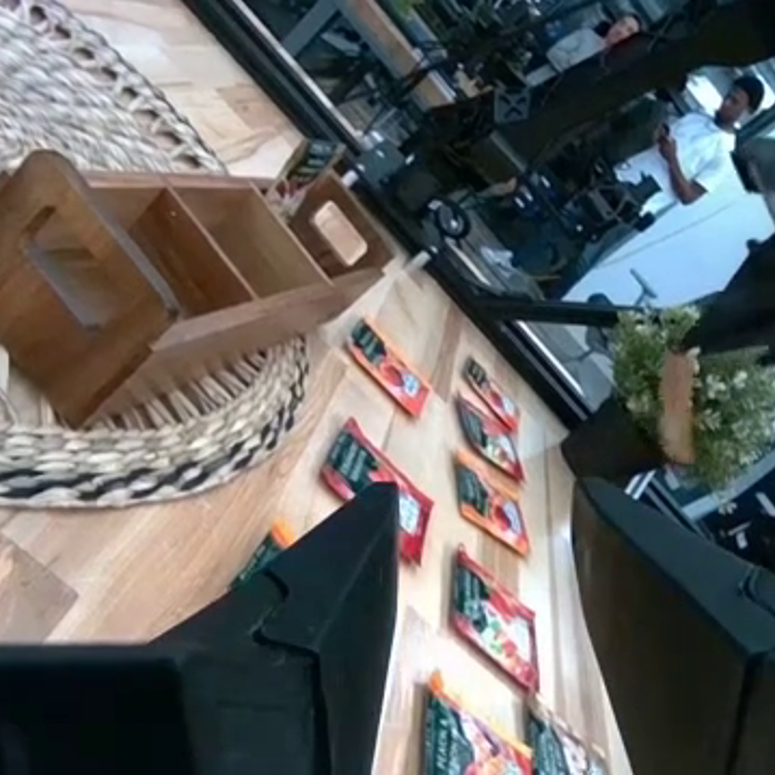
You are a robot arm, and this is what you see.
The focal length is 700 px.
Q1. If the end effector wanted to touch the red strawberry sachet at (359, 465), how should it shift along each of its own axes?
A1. 0.049m left / 0.118m down / 0.262m forward

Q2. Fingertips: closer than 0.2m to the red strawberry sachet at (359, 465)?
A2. No

